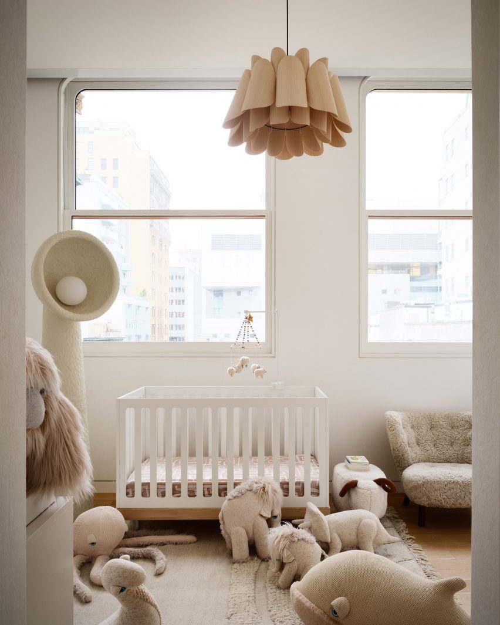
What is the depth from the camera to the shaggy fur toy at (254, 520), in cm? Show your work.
Edge pixels: (246, 480), (246, 560)
Actual span across the view ≈ 35.8 cm
Span in the image = 560 - 480 = 80 px
Focal length ≈ 450 px
Distance from the camera = focal length · actual span / span in the image = 450 · 35.8 / 80 = 201.4 cm
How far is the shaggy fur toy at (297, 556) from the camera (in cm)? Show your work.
Edge pixels: (278, 586), (324, 552)
Actual span across the view ≈ 22.5 cm
Span in the image = √((324 - 278)² + (586 - 552)²) = 57 px
Distance from the camera = focal length · actual span / span in the image = 450 · 22.5 / 57 = 177.6 cm
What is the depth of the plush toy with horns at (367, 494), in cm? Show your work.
Edge pixels: (331, 490), (395, 490)
Actual span across the view ≈ 31.6 cm
Span in the image = 395 - 331 = 64 px
Distance from the camera = focal length · actual span / span in the image = 450 · 31.6 / 64 = 222.2 cm
